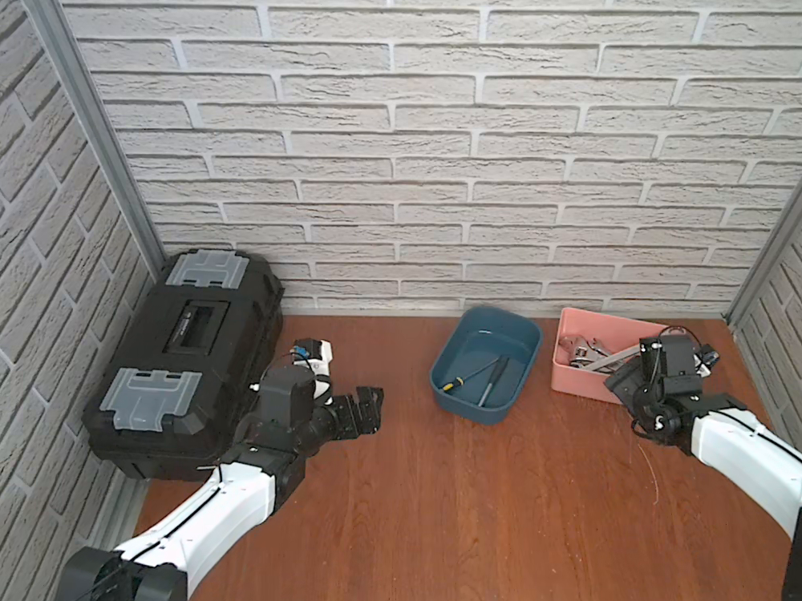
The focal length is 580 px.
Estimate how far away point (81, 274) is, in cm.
91.2
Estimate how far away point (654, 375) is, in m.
0.73
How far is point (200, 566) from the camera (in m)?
0.50
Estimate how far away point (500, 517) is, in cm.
94.9
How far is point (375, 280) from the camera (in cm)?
120.3
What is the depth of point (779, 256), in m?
1.10
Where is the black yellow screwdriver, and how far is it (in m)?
(455, 381), 1.105 m
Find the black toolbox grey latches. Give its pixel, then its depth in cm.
(172, 398), 86.6 cm
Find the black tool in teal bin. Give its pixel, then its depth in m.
(494, 363), 1.143 m
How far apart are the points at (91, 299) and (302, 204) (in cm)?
38.9
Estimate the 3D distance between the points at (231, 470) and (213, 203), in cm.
64.5
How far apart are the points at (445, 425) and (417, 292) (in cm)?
32.4
